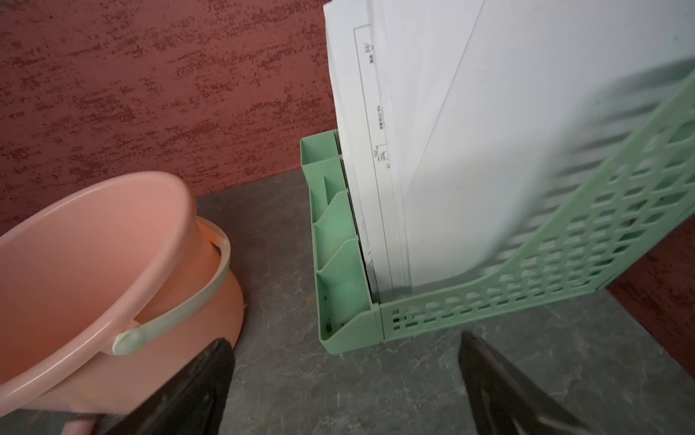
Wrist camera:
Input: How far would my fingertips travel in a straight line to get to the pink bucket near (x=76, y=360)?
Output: About 17.6 cm
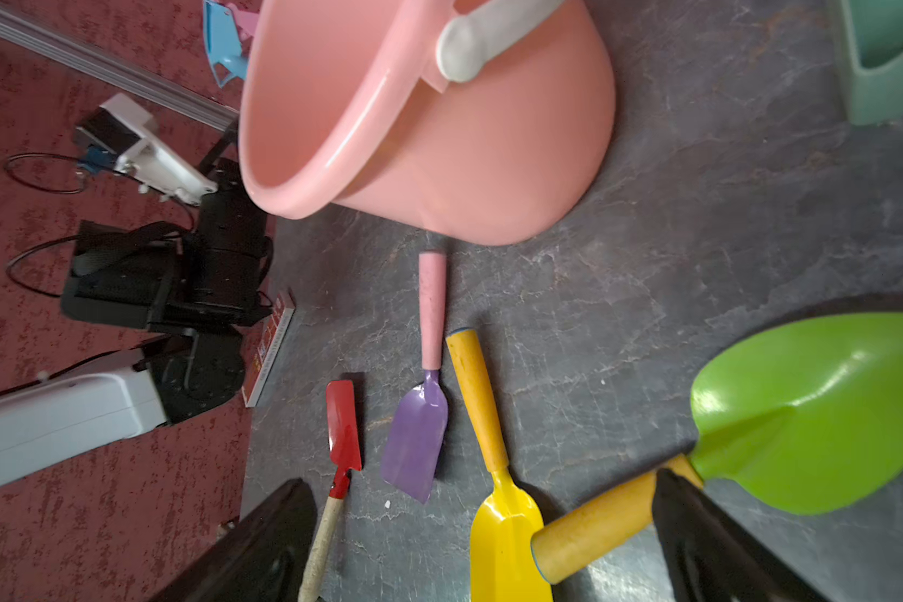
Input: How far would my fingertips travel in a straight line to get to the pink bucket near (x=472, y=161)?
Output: About 14.5 cm
